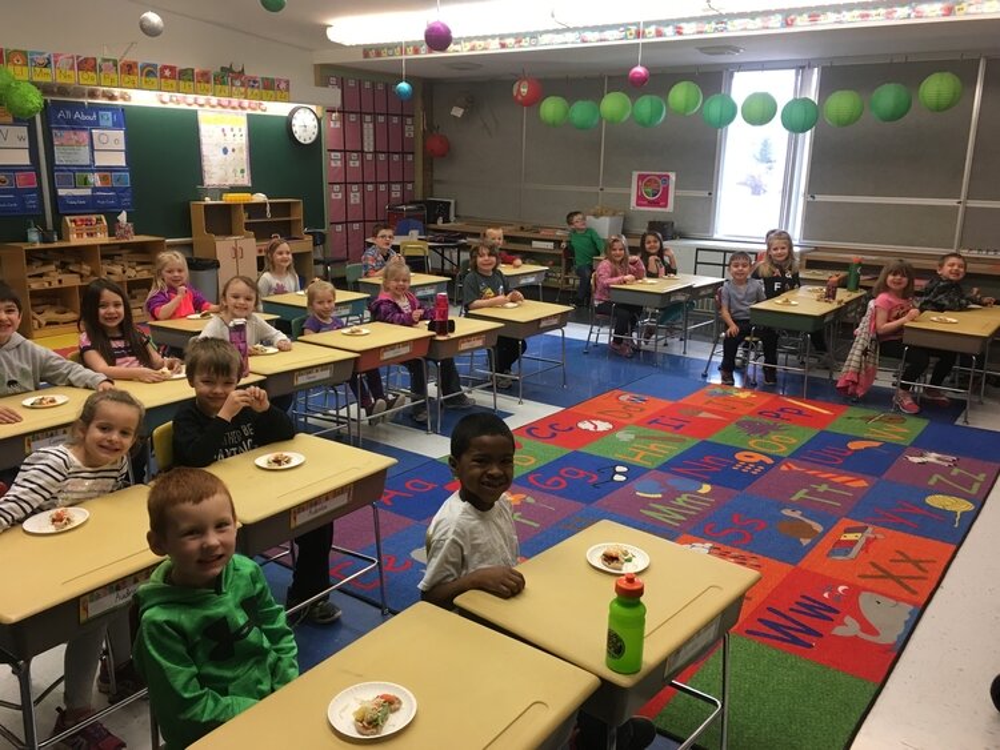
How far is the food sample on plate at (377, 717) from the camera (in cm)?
149.9
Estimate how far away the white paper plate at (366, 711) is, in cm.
153.1
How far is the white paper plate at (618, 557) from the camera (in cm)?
218.8
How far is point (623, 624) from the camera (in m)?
1.691
